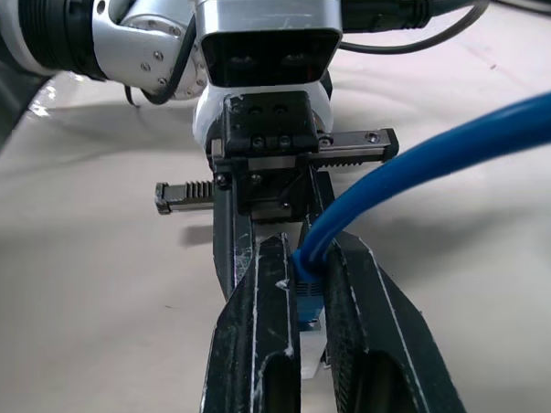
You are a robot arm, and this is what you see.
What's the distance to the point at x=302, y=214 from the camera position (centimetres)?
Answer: 14.9 centimetres
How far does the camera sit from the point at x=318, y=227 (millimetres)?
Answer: 68 millimetres
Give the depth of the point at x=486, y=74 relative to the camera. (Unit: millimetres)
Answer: 259 millimetres
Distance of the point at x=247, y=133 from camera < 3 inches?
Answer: nope
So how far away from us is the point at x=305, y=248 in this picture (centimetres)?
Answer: 7.5 centimetres
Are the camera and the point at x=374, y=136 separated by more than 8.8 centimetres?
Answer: yep
